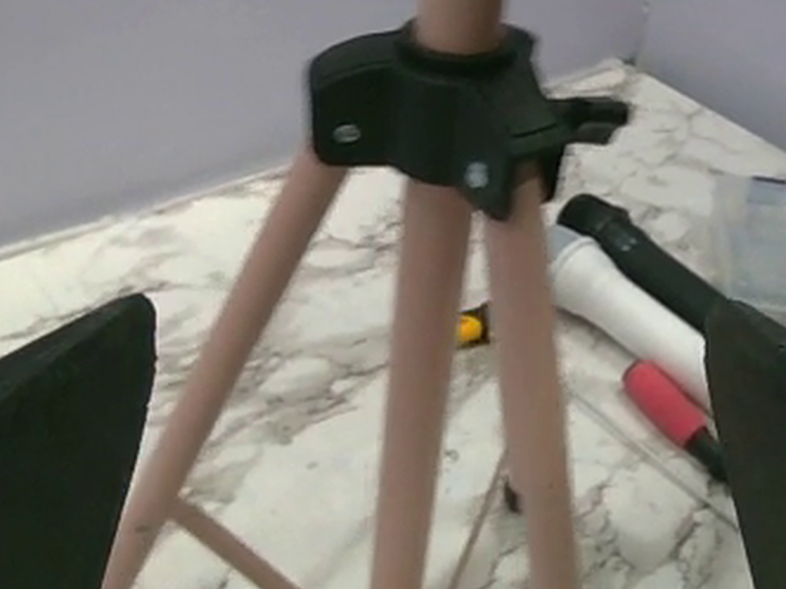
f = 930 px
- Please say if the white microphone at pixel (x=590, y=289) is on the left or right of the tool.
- right
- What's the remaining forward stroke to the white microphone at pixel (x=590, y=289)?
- 25.0 cm
